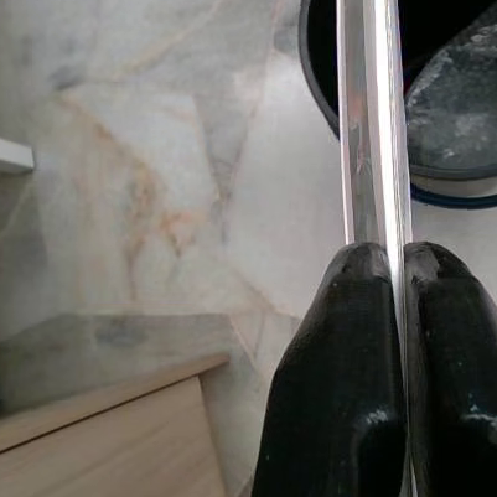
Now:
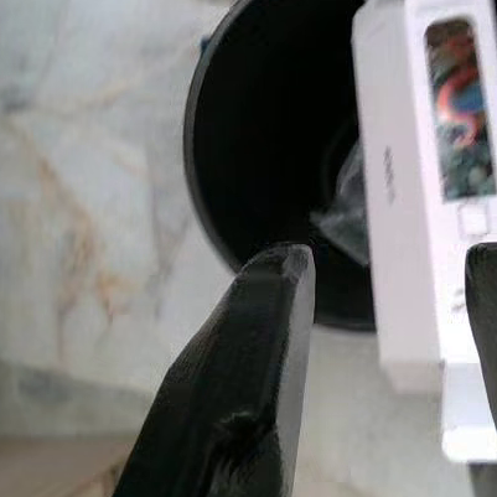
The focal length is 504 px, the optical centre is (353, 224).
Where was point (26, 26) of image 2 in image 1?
[70, 15]
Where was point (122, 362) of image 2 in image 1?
[194, 289]
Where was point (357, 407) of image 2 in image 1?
hidden
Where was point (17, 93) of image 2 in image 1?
[68, 72]
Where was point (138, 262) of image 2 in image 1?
[199, 193]
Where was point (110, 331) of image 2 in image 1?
[180, 263]
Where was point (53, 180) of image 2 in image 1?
[110, 140]
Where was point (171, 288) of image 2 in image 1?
[234, 209]
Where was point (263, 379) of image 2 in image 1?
on the gripper
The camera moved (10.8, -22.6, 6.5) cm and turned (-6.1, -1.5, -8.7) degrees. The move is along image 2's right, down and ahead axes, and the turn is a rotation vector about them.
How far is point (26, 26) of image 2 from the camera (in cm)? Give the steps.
Match in image 1: (70, 15)
Lens distortion: small
With the camera's turn undone = (70, 15) rotated by (6.1, 1.5, 8.7) degrees = (112, -90)
Shift in y = -90 - 26 = -116 px
Pixels from centre = -90 - 224 = -314 px
Depth = (focal length · move down - pixels from centre · move ahead) / shift = (504 · (-22.6) - (-314) · 6.5) / (-116) = (-11390.4 - (-2041)) / (-116) = -9349.4 / (-116) = 80.6 cm
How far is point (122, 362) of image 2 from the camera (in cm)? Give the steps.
Match in image 1: (194, 289)
Lens distortion: small
With the camera's turn undone = (194, 289) rotated by (6.1, 1.5, 8.7) degrees = (205, 211)
Shift in y = 211 - 362 = -151 px
Pixels from centre = 211 - 224 = -13 px
Depth = (focal length · move down - pixels from centre · move ahead) / shift = (504 · (-22.6) - (-13) · 6.5) / (-151) = (-11390.4 - (-84.5)) / (-151) = -11305.9 / (-151) = 74.9 cm
